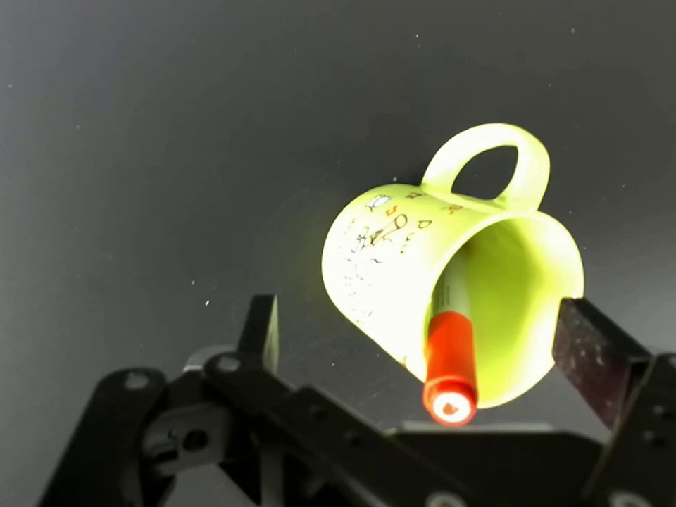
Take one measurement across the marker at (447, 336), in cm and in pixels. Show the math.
Physical size ≈ 1.7 cm
Edges: (428, 336), (472, 336)
Size in the image = 472 - 428 = 44 px
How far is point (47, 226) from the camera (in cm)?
22.7
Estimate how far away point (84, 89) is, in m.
0.220
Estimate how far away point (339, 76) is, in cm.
26.3
